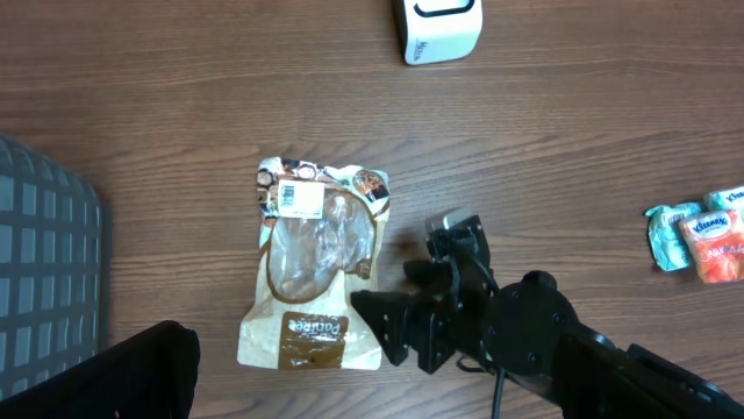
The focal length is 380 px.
[request] If a person looks straight into the lens, is the white printed label at (300, 193) on their left side relative to the teal packet at (670, 250)?
[reply] no
[request] Explaining to a person looking back at the camera: is the teal packet at (670, 250) on their right or left relative to the white printed label at (300, 193)?
[reply] left
